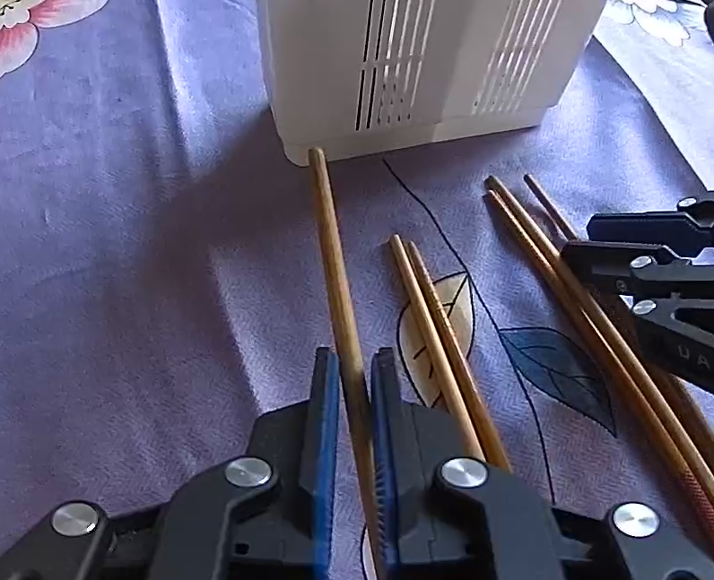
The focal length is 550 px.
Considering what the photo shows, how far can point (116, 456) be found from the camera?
0.178m

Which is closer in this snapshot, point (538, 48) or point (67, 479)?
point (67, 479)

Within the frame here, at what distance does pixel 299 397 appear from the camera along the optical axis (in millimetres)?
193

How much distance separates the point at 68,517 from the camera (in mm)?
66

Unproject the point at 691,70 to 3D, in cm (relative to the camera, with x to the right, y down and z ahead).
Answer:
(22.2, -13.9, 29.4)

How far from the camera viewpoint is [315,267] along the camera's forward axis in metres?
0.216

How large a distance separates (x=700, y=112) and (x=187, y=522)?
1.116ft

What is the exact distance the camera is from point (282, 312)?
207 millimetres

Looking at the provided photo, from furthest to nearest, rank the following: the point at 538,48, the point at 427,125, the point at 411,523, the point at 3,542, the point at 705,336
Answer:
the point at 427,125 → the point at 538,48 → the point at 3,542 → the point at 705,336 → the point at 411,523

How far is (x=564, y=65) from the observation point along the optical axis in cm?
21.5

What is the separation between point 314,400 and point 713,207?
0.569 feet

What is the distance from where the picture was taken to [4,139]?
0.234 meters

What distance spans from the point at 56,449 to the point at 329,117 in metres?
0.166

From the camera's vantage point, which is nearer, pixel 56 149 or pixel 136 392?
pixel 136 392

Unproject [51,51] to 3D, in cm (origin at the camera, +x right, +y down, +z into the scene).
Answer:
(-17.8, -13.4, 26.3)

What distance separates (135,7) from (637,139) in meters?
0.298

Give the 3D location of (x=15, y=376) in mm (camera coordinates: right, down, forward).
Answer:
(-133, 37, 186)

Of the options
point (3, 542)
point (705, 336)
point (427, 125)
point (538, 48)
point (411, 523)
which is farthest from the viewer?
point (427, 125)

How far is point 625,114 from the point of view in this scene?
0.870 feet

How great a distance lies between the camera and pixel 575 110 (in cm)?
26.5

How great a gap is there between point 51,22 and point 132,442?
261mm

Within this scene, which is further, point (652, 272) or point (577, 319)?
point (577, 319)

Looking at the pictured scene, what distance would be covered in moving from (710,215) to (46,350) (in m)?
0.264
